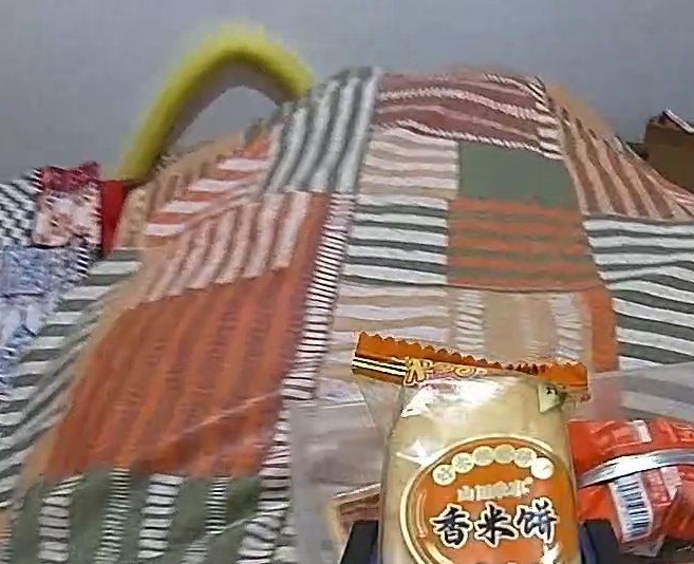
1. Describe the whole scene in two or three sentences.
A clear and orange snack packet is at the bottom of the view, between the dark tips of a gripper, with a red packet to its right. Behind it, a patchwork cloth with orange, green, white and tan stripes is draped over something bulky. A yellow curved object stands behind the cloth against a plain grey wall, and more patterned fabric is at the left.
2. quick q: the striped patchwork bed cover at (379, 244) under 28 cm from the cam?
No.
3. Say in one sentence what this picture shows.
A wrapped snack with Chinese writing on its label is at the gripper, in front of a large striped patchwork cover.
4. Which is further off, pixel (334, 327) or pixel (656, 472)?
Pixel (334, 327).
5. In this image, is the orange snack packet at (659, 487) over 20 cm away from the camera?
Yes.
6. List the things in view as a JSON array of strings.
["snack packet with an orange label", "red packet with a barcode", "striped patchwork cover", "yellow curved object", "patterned fabric", "brown box-like object", "dark gripper tips", "grey wall"]
